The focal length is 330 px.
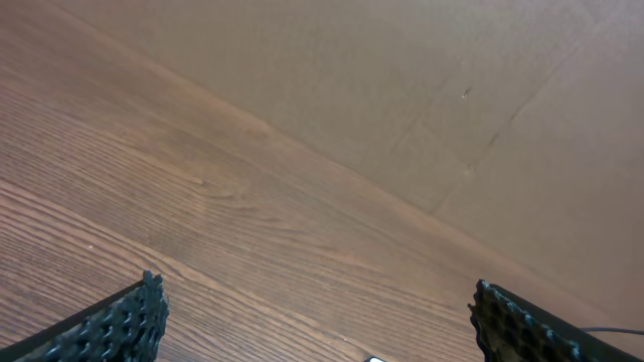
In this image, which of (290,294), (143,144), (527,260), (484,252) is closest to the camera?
(290,294)

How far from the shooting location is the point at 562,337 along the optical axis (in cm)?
6.3

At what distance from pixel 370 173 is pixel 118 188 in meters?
0.445

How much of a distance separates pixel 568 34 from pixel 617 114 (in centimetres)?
17.6

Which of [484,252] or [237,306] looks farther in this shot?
[484,252]

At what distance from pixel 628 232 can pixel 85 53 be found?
1.042 meters

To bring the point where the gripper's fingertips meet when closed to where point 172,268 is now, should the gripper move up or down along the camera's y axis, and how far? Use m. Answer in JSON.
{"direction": "down", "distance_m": 0.041}

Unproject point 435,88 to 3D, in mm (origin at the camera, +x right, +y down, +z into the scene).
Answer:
(197, -162, 572)

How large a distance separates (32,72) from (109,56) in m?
0.142

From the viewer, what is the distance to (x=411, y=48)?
0.546 m

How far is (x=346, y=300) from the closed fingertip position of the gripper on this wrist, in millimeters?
277

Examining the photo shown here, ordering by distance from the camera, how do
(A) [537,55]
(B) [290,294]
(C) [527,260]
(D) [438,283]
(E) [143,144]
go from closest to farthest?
(B) [290,294] → (E) [143,144] → (D) [438,283] → (A) [537,55] → (C) [527,260]

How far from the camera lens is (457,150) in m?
0.618

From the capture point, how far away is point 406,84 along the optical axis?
57.3 centimetres

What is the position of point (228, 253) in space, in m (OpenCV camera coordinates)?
(-0.092, 0.071, 0.321)

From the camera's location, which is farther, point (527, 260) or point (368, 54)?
point (527, 260)

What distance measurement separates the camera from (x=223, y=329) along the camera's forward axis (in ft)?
0.846

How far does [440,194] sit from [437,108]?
0.586 feet

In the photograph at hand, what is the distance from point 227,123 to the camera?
538 millimetres

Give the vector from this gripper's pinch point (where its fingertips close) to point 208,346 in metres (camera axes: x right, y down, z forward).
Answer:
(-0.084, 0.089, 0.146)

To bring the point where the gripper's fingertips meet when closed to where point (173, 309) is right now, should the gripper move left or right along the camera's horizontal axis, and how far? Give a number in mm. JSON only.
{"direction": "left", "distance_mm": 114}

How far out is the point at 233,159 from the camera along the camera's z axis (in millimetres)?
458

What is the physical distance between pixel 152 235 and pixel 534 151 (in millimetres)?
641

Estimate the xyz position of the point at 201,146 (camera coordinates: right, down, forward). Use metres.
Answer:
(-0.165, -0.048, 0.444)

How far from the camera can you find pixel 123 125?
1.293ft

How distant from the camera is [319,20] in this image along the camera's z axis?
0.539 meters

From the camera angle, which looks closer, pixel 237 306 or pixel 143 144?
pixel 237 306
